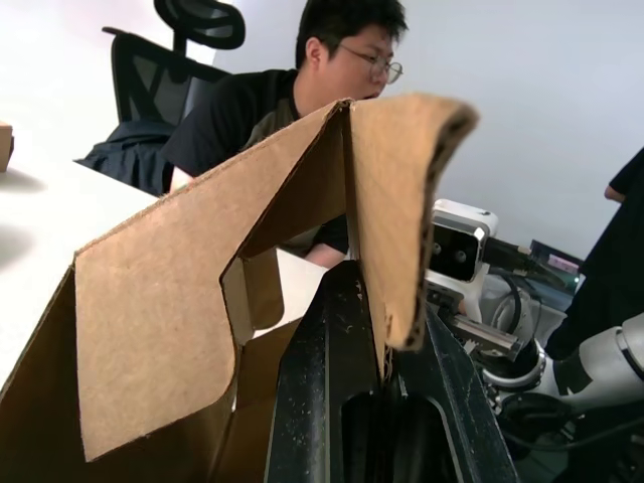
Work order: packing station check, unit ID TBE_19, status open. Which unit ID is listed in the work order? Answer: The unit ID listed is TBE_19.
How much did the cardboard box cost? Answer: I can't tell from the photo
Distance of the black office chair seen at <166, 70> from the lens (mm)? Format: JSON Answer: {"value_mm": 1083}
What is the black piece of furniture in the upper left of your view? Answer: An office chair
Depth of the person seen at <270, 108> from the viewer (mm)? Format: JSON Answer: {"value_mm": 879}
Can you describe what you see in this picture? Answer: A black gripper is holding the flap of an open cardboard box on a white table, with a seated person wearing glasses, an office chair and robotic equipment in the background.
